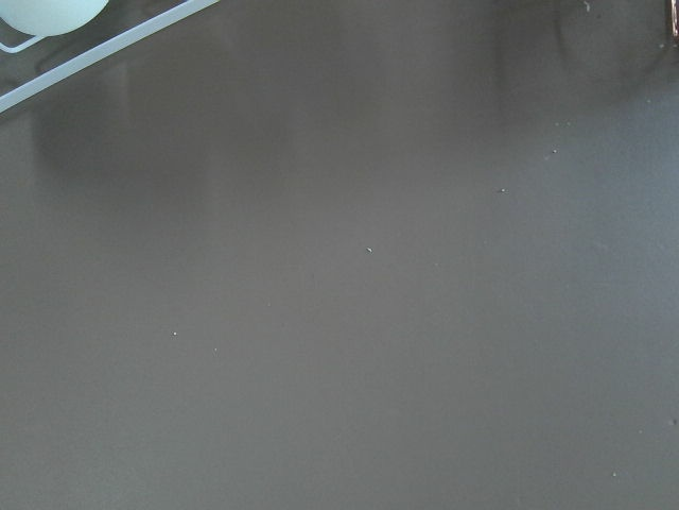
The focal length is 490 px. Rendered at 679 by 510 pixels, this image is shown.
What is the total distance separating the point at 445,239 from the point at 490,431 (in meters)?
0.14

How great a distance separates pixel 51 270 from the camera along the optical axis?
34.3 cm

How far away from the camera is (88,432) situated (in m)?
0.34

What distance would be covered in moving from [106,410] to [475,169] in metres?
0.31

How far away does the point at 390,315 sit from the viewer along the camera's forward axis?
34.7cm

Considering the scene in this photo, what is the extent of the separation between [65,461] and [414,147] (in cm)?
32.9

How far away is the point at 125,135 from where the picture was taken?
34.4cm

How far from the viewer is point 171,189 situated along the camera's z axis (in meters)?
0.34

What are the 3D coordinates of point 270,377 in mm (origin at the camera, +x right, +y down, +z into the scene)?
(-49, 84, 346)

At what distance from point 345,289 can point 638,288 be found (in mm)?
208

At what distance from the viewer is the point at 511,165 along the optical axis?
0.35m

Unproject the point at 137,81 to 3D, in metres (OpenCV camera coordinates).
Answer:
(-0.141, -0.123, 0.344)

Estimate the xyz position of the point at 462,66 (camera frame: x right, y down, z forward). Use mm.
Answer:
(86, -135, 347)

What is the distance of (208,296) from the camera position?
0.34 meters

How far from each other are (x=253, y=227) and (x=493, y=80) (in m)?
0.20

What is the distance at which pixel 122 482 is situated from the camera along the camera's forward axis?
34.5 cm

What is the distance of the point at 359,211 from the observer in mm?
347

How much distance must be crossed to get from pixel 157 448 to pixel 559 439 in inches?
11.17
